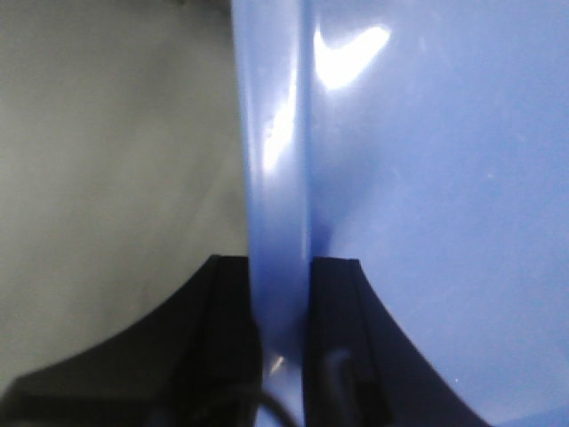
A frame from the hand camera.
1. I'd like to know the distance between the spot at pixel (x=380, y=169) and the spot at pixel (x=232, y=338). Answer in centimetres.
7.1 centimetres
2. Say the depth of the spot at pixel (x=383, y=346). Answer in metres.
0.077 metres
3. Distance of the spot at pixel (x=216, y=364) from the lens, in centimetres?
7.7 centimetres
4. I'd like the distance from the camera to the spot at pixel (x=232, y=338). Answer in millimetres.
83 millimetres
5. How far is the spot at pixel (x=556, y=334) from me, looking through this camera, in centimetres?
17.5 centimetres
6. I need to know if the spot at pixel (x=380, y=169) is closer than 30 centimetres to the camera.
yes
